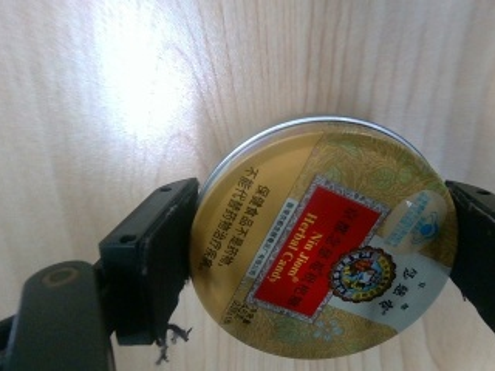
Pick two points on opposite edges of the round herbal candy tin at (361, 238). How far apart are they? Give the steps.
True span ≈ 6.7 cm
Edge pixels: (192, 238), (455, 238)
Span in the image = 455 - 192 = 263 px
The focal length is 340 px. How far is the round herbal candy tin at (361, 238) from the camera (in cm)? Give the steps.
Depth = focal length * true span / span in the image = 340 * 6.7 / 263 = 8.7 cm
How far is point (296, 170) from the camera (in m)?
0.077
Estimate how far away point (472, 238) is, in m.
0.084
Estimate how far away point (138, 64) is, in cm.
11.1
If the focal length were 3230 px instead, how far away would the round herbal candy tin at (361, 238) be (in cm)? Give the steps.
Depth = focal length * true span / span in the image = 3230 * 6.7 / 263 = 82.3 cm
